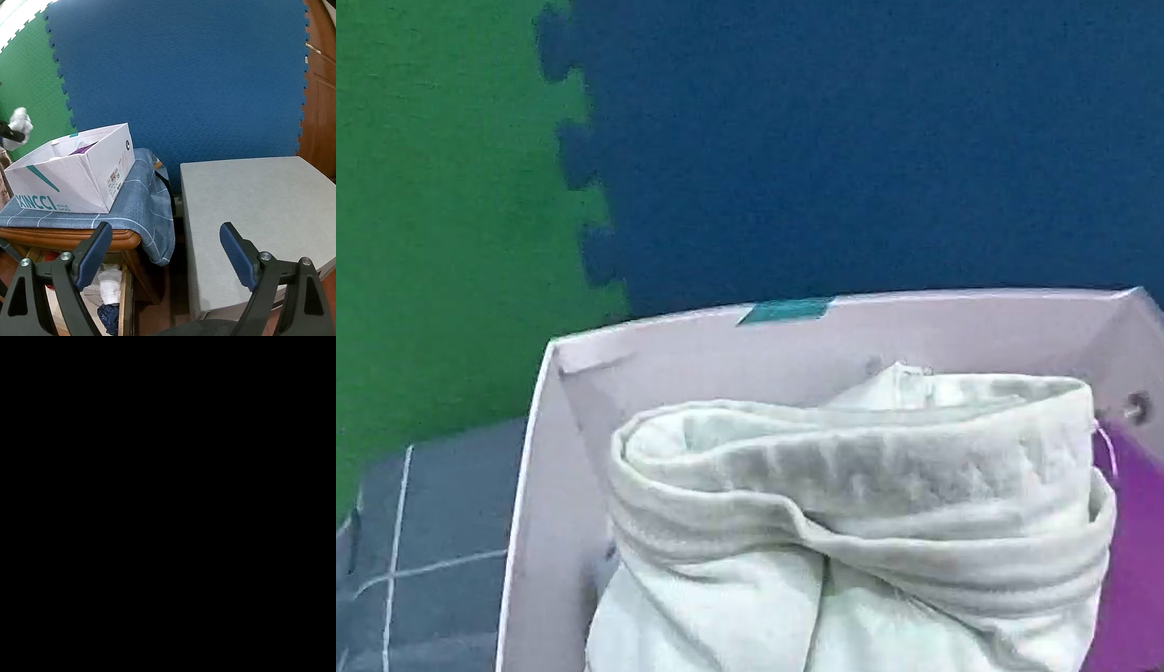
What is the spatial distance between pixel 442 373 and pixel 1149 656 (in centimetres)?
47.7

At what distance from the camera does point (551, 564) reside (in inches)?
8.77

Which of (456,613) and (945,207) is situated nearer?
(456,613)

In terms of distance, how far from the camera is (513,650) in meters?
0.169

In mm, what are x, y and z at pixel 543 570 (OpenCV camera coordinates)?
(-75, 80, 214)

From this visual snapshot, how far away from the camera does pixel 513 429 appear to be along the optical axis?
405 mm

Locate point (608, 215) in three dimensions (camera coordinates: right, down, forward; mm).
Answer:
(-92, -82, 418)

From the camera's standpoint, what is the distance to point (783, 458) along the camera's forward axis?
8.4 centimetres

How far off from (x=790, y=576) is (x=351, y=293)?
0.440 m

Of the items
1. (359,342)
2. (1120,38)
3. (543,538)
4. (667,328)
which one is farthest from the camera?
(359,342)

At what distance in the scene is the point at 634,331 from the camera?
29.0 centimetres

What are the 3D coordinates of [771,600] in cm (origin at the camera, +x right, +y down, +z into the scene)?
(0.3, 3.6, 8.3)

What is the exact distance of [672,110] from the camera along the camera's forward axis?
1.237 feet

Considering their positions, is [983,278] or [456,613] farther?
[983,278]

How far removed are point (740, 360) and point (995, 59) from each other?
252 mm

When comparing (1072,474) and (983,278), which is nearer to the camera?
(1072,474)

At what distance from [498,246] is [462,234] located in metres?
0.028

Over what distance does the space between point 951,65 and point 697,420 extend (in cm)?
35.2

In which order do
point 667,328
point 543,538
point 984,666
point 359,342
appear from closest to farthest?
point 984,666 < point 543,538 < point 667,328 < point 359,342

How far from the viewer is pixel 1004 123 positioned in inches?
15.54

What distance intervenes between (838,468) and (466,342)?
42.7cm

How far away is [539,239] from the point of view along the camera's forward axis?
41.9 centimetres

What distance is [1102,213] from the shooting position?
0.444 meters
